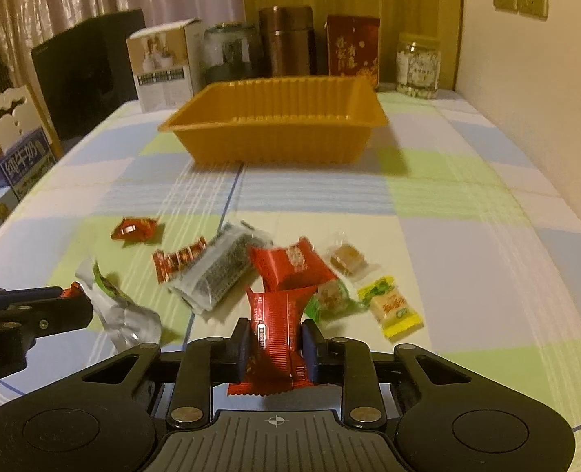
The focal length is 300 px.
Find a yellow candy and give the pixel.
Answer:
(391,307)

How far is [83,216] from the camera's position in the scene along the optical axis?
321 mm

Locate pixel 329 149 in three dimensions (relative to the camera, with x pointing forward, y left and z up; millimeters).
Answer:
(348, -47, 101)

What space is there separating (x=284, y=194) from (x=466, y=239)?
7.60 inches

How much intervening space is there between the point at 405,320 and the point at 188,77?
585 millimetres

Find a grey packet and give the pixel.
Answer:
(219,277)

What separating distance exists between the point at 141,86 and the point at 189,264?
0.530 meters

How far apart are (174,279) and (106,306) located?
2.37 inches

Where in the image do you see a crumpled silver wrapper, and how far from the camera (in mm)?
(121, 313), 197 mm

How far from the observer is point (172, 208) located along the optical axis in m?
0.320

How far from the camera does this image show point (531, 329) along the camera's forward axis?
7.15 inches

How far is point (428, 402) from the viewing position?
5.7 cm

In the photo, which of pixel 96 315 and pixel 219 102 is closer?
pixel 96 315

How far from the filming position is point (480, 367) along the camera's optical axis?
0.168m

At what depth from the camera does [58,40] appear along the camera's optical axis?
0.570 m

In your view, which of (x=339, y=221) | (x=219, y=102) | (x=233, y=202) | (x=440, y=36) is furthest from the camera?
(x=440, y=36)

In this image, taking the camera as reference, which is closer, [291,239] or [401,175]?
[291,239]

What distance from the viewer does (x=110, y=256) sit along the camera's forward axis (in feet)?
0.875

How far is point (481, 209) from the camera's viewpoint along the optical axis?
0.962ft

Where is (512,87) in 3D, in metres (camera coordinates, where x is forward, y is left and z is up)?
(0.405, -0.415, 0.282)

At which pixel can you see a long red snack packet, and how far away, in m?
(276, 330), 0.133 m
